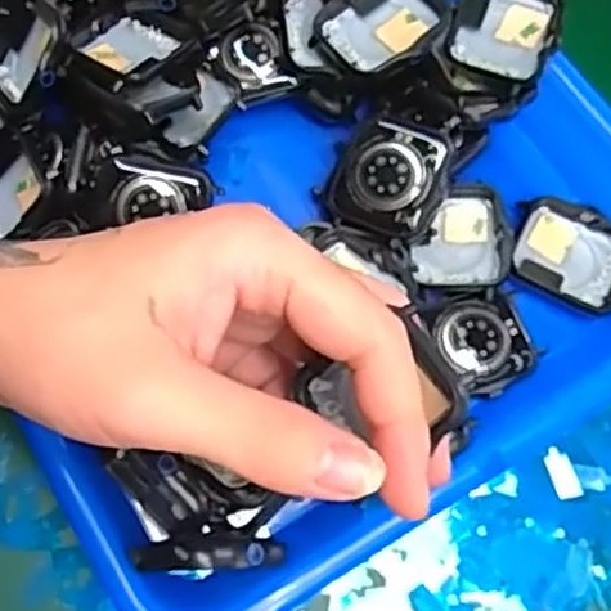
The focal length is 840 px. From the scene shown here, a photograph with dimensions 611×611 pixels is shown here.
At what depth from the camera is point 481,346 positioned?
32.7cm

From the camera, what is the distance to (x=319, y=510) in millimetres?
294

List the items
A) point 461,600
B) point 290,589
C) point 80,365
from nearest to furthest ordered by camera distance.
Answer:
point 80,365 → point 290,589 → point 461,600

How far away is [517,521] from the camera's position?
0.329 metres

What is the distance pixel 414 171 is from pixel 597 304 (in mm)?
87

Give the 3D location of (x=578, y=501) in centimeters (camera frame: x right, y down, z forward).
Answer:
(9.3, 6.8, 33.2)

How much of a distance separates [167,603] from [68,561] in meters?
0.042

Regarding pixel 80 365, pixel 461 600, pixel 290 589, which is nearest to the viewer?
pixel 80 365

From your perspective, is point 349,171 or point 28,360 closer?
point 28,360

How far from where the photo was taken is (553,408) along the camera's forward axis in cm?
31.4

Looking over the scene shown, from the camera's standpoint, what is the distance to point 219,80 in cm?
32.3

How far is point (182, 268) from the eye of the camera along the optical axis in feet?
0.675

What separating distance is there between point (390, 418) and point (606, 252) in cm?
17.3

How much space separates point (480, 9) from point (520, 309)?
0.118m

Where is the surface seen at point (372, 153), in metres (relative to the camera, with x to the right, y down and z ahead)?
(0.023, -0.057, 0.320)

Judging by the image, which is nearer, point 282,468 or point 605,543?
point 282,468

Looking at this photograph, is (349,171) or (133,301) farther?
(349,171)

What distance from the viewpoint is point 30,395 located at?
20.0cm

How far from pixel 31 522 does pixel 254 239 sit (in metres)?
0.158

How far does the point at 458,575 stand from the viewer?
1.056ft

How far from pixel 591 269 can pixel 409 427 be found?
0.164 metres

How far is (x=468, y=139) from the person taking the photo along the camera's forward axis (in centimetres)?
33.5

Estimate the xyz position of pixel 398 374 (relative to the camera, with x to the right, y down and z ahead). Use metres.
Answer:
(0.020, 0.016, 0.212)
